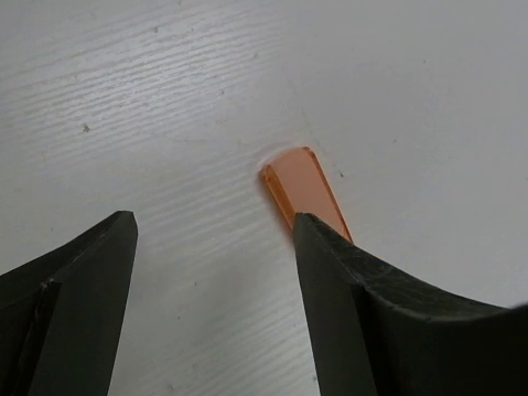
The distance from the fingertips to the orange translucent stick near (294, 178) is six centimetres.
